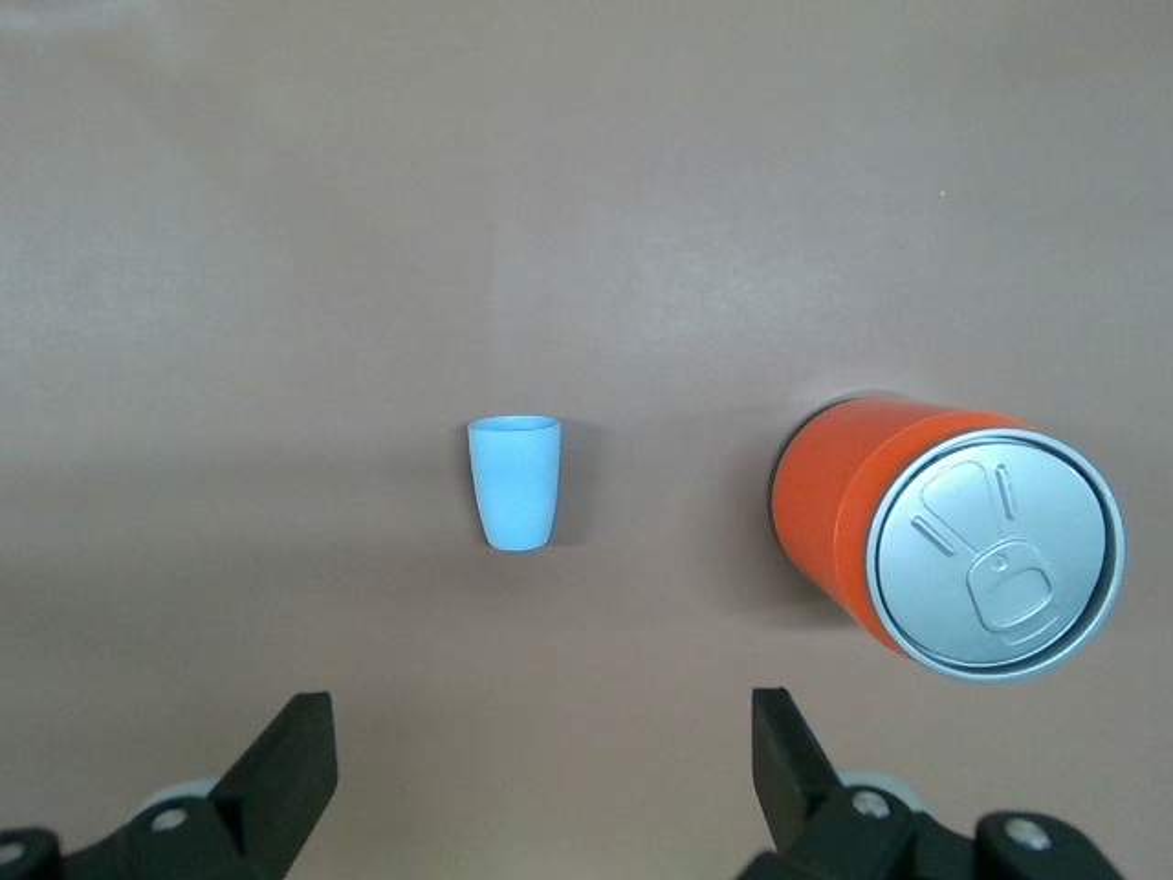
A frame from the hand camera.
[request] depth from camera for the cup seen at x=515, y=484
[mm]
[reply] Looks like 575 millimetres.
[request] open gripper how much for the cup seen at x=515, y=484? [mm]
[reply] The cup seen at x=515, y=484: about 74 millimetres.
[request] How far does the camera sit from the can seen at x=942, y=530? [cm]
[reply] The can seen at x=942, y=530 sits about 44.9 centimetres away.
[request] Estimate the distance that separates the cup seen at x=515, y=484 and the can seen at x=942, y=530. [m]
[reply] Straight line: 0.312 metres.
